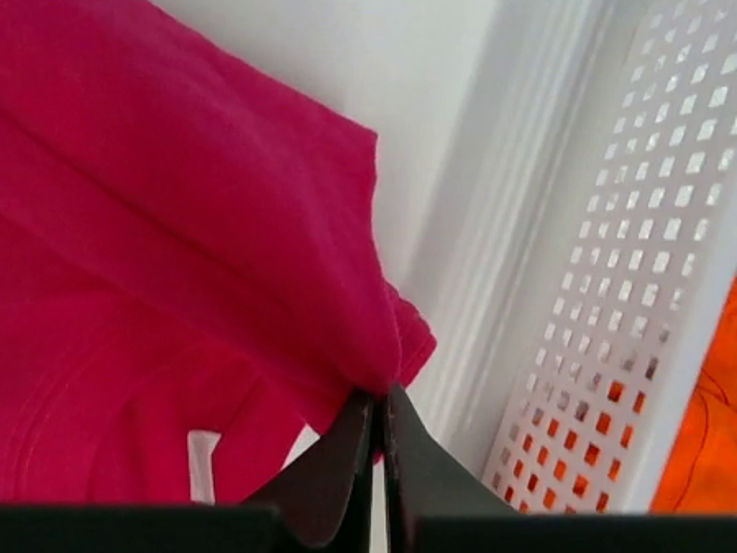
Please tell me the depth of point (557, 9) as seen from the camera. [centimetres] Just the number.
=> 25.6
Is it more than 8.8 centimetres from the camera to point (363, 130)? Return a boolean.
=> true
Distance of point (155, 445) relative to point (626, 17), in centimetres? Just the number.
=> 24.9
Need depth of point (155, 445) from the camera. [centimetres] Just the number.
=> 21.2
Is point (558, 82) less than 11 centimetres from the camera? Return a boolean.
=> false
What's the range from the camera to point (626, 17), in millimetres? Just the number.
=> 270
